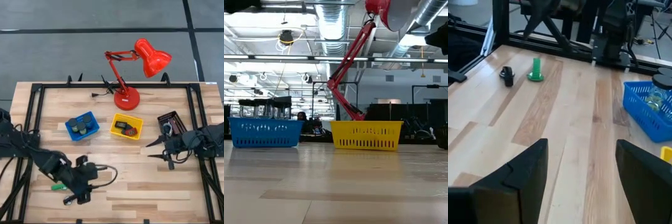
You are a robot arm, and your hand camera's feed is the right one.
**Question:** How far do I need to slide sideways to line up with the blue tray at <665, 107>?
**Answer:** right 20.7 centimeters

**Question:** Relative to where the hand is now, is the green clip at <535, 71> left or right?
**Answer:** left

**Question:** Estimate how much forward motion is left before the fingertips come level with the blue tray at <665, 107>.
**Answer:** 31.2 centimeters

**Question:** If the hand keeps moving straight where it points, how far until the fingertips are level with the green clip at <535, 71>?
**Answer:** 41.9 centimeters

